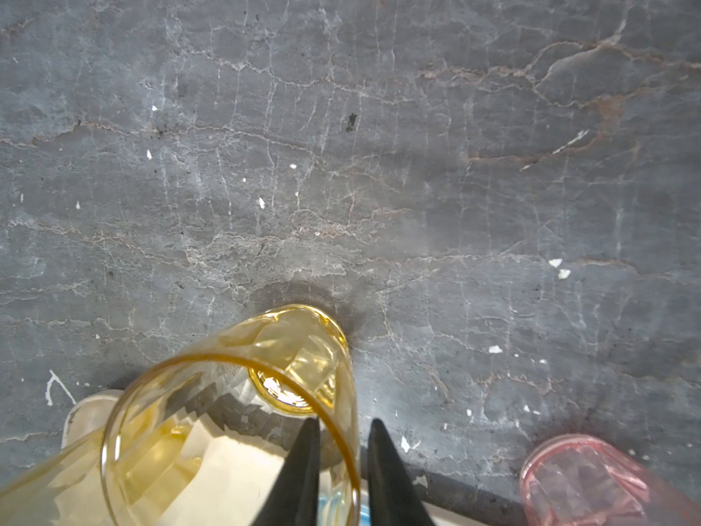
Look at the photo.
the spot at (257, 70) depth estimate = 0.16 m
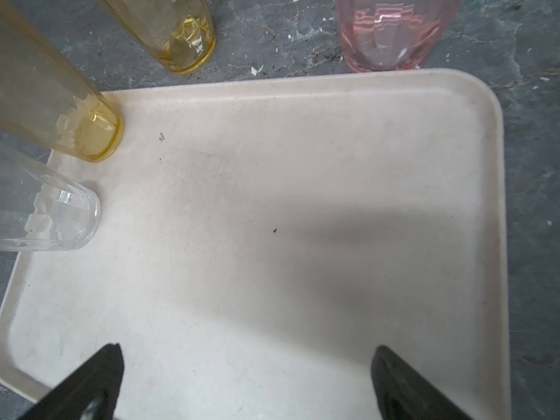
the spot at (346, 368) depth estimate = 0.16 m
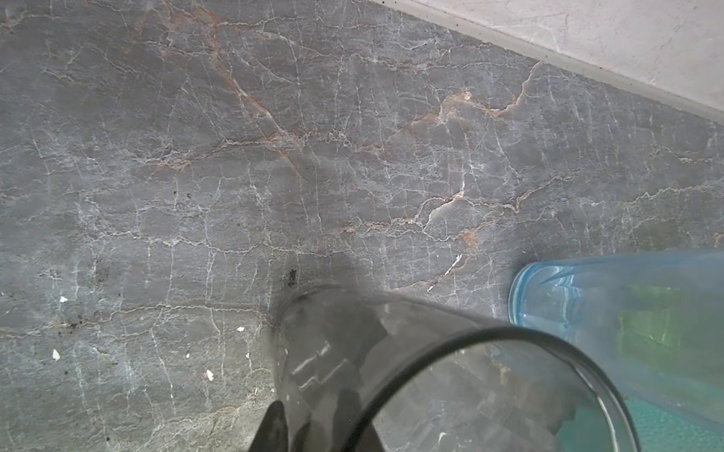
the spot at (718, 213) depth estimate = 0.38 m
